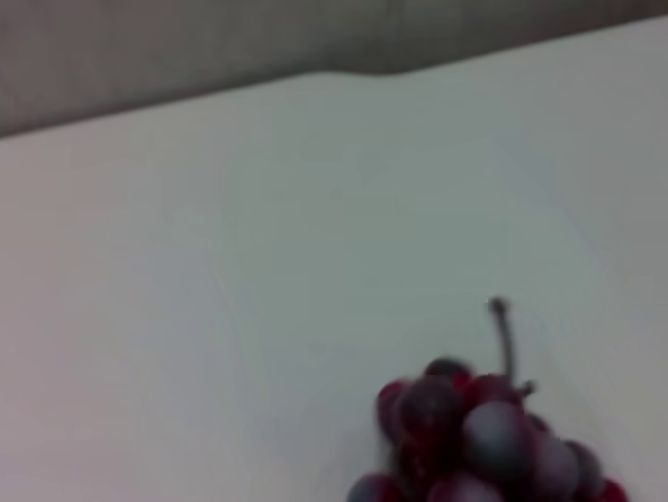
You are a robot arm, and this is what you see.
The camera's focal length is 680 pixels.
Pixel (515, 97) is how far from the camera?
0.414 m.
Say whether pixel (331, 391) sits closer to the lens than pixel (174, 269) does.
Yes.
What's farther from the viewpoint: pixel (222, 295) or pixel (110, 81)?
Pixel (110, 81).
